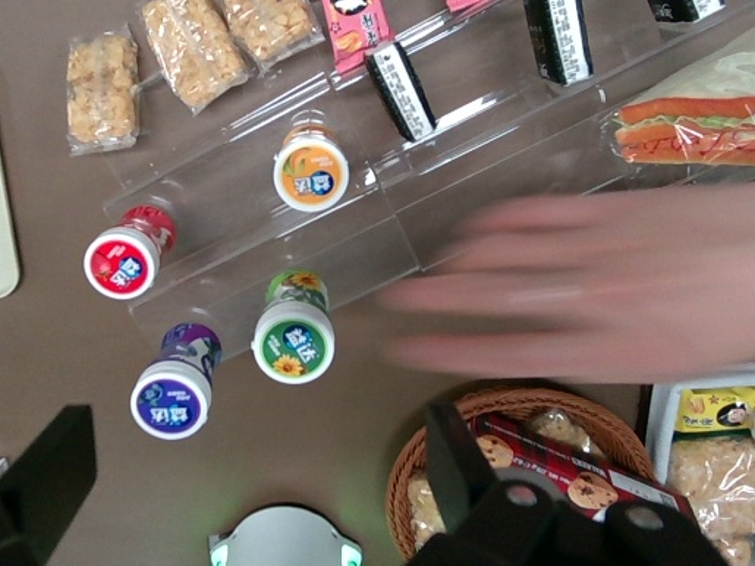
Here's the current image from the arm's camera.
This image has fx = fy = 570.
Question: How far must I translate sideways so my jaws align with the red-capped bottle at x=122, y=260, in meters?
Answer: left by 0.129

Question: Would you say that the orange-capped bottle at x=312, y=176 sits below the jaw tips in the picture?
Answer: no

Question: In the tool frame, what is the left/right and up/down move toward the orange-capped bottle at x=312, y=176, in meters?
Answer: right by 0.017; up by 0.048

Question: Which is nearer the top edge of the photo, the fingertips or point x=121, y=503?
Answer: the fingertips

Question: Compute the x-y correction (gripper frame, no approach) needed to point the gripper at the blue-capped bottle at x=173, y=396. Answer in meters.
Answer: left by 0.080; down by 0.103

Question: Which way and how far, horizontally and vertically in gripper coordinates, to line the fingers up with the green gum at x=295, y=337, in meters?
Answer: right by 0.005; down by 0.057

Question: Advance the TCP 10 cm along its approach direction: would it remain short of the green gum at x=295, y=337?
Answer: yes

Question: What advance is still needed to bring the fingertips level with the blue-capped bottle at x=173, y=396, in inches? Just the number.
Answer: 8.9

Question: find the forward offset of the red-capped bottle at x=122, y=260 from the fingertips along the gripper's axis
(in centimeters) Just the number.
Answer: 27.7

